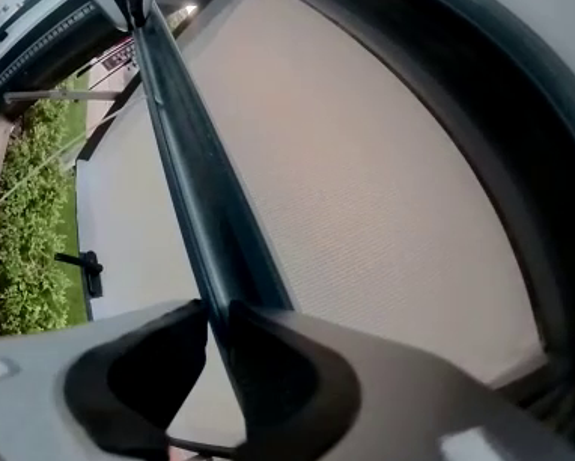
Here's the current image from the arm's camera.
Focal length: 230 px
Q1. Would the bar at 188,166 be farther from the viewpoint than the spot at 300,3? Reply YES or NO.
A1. NO

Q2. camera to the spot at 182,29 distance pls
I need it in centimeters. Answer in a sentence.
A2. The distance between the lens and the spot at 182,29 is 34.8cm.

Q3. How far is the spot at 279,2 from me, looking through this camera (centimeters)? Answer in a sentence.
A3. In camera coordinates, the spot at 279,2 has a depth of 30.8cm.

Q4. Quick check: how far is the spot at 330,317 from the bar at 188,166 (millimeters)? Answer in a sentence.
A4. The 3D distance between the spot at 330,317 and the bar at 188,166 comes to 241mm.

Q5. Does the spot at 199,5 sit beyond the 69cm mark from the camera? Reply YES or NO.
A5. NO

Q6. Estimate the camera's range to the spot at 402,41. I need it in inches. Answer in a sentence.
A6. The spot at 402,41 sits 8.3in from the camera.

